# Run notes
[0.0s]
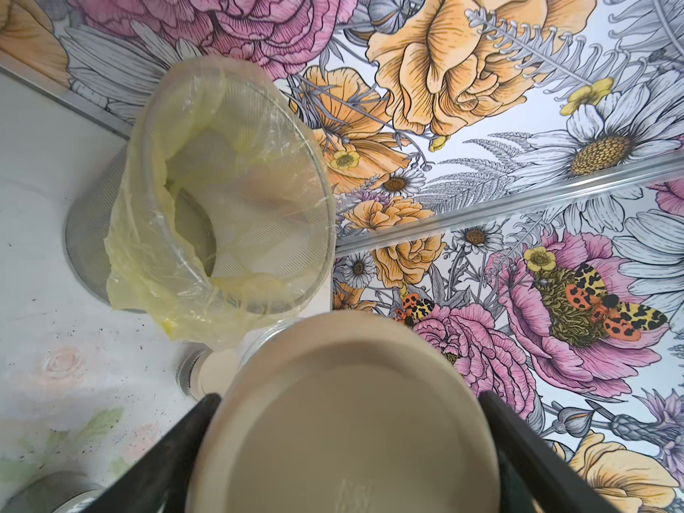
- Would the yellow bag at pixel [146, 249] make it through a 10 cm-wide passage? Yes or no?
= no
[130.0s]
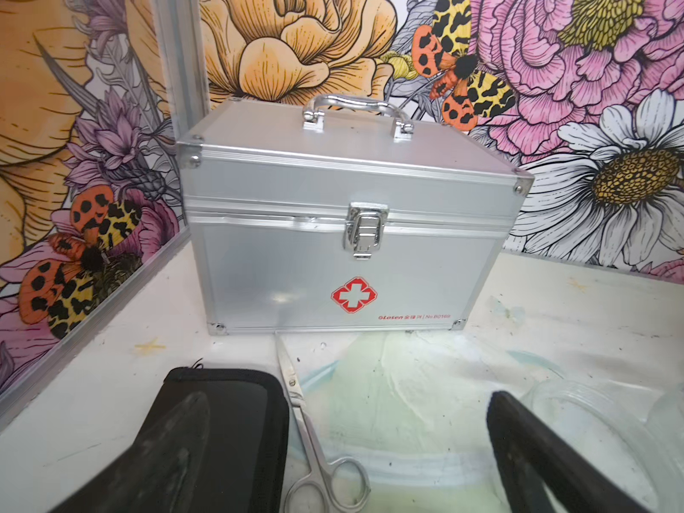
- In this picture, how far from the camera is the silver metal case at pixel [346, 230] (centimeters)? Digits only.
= 20.7
